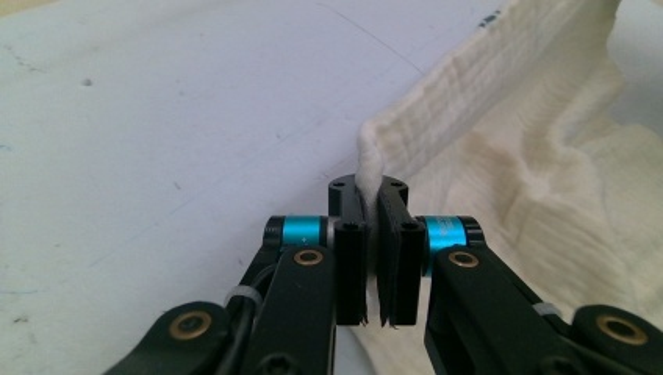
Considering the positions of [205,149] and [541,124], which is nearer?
[205,149]

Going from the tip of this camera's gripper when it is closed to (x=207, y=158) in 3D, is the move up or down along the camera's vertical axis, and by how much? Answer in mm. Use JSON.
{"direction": "up", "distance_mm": 24}

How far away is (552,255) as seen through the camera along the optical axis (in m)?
0.184

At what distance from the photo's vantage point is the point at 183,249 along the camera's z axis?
6.60 inches

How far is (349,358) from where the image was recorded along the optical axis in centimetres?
15.0

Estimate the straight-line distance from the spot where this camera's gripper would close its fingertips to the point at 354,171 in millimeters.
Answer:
94

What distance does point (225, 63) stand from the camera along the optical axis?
241 millimetres

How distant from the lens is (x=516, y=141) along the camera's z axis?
226 millimetres

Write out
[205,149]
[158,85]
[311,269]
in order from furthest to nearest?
[158,85], [205,149], [311,269]

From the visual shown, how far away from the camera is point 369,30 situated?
0.931 feet

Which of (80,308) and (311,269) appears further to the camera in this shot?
(80,308)

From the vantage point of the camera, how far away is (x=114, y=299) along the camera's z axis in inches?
5.97

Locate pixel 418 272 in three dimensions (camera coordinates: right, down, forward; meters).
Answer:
(0.021, 0.021, 0.084)

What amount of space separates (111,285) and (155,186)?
54 millimetres

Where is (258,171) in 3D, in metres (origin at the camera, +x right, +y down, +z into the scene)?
(-0.042, -0.010, 0.197)

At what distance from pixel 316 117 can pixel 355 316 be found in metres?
0.160

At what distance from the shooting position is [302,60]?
0.253m

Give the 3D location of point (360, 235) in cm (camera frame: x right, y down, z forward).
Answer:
(0.7, 1.2, 8.3)

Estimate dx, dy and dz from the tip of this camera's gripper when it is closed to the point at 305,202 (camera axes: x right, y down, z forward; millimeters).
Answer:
(-24, 1, 76)

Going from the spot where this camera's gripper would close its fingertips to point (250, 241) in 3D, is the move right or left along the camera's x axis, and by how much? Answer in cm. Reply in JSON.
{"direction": "left", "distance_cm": 5.1}

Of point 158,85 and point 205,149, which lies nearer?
point 205,149

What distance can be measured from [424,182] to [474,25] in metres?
0.200

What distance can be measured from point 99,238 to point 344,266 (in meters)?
0.143

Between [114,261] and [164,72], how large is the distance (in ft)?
0.435

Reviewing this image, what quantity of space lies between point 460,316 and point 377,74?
223 mm

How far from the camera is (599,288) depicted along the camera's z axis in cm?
17.3

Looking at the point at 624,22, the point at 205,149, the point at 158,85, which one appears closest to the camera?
the point at 205,149
